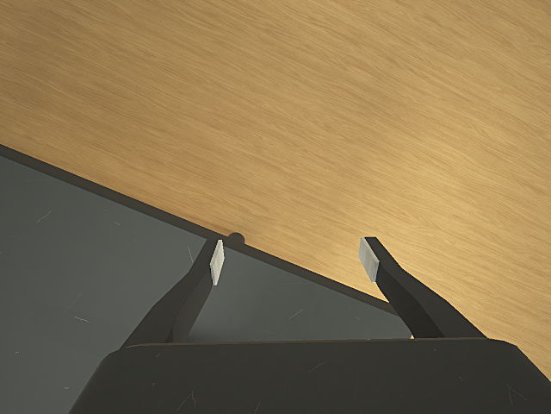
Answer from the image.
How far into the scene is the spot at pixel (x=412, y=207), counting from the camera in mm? 1228 mm
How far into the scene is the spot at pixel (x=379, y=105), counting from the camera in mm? 1142 mm
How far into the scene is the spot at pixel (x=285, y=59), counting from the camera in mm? 1093 mm
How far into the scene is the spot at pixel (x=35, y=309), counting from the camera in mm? 266 mm
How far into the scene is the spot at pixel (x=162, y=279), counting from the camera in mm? 267 mm
